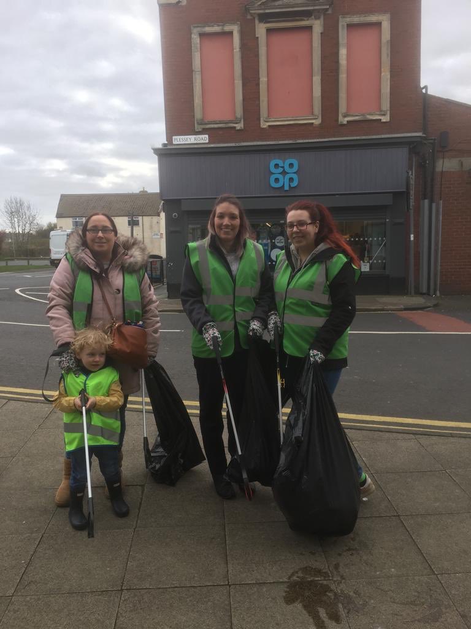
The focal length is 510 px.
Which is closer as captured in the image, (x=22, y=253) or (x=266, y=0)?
(x=266, y=0)

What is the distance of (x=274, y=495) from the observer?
273 centimetres

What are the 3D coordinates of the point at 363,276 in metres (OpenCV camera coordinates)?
(3.65, -1.07, 14.55)

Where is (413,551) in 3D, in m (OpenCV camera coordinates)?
(0.91, 1.21, 2.62)

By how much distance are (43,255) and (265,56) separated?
47034 millimetres

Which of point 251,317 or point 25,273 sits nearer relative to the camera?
point 251,317

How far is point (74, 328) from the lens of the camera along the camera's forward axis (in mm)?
3064

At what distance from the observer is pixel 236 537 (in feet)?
9.16

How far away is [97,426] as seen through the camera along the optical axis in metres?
2.94

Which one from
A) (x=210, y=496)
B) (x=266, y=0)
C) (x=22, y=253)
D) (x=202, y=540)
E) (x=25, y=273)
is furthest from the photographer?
(x=22, y=253)

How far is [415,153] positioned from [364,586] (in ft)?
44.8

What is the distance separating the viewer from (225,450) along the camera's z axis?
3768mm

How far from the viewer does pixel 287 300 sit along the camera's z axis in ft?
10.1

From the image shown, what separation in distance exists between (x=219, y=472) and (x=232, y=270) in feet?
4.33

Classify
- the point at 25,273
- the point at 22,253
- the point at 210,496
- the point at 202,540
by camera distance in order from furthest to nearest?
the point at 22,253
the point at 25,273
the point at 210,496
the point at 202,540

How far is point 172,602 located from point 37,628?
22.3 inches

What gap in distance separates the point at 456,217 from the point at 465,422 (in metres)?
11.1

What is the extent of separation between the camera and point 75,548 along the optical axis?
2701mm

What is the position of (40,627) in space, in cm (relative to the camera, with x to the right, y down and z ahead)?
(-81, 130, 213)

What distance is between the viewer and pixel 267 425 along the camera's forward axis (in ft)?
9.88

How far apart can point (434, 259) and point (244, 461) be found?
42.3 ft

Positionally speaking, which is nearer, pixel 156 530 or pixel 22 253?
pixel 156 530

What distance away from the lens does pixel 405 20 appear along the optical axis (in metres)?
13.6
